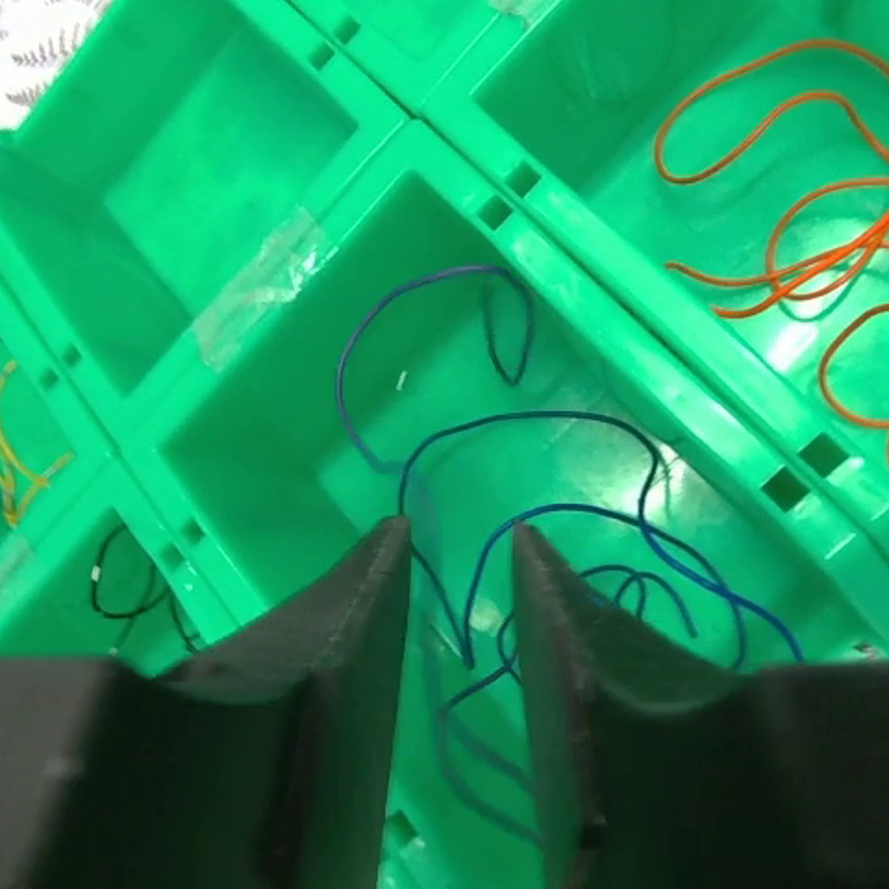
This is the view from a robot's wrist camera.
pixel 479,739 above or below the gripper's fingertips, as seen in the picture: below
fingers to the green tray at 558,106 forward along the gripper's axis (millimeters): 117
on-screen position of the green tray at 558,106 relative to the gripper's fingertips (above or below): above
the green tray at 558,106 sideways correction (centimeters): 2.6 to the right
